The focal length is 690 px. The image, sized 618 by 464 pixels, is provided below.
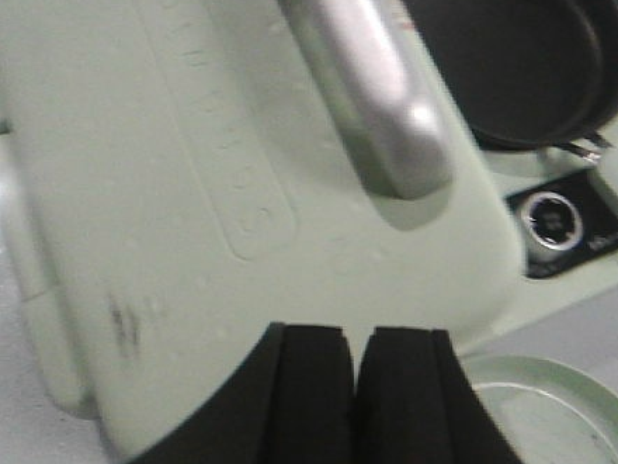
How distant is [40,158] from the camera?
294 mm

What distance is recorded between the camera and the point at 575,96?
1.331 ft

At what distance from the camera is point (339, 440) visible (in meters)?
0.085

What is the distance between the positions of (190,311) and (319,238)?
5.6 centimetres

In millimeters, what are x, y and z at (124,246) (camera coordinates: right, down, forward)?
(-71, 6, 274)

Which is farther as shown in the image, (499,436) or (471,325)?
(471,325)

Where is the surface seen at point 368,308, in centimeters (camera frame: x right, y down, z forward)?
(2.3, 2.9, 26.5)

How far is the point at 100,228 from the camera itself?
0.911 feet

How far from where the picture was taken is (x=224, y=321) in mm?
264

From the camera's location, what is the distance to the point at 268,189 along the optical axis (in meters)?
0.281

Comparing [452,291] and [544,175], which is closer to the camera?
[452,291]

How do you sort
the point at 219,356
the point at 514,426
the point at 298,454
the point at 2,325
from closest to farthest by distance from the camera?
1. the point at 298,454
2. the point at 219,356
3. the point at 2,325
4. the point at 514,426

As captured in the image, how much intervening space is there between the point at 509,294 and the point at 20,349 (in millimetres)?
238

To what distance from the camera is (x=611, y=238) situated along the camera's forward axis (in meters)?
0.372

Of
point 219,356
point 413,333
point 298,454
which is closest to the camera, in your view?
point 298,454

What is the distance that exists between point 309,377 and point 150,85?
224mm

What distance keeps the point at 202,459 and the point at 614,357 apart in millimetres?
395

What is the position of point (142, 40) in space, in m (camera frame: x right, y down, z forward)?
(-0.071, -0.083, 0.305)

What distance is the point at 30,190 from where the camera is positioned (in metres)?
0.295

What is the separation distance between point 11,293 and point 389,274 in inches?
8.04

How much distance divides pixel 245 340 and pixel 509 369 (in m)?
0.192

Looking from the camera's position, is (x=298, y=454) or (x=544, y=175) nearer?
(x=298, y=454)

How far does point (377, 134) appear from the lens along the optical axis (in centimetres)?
26.0
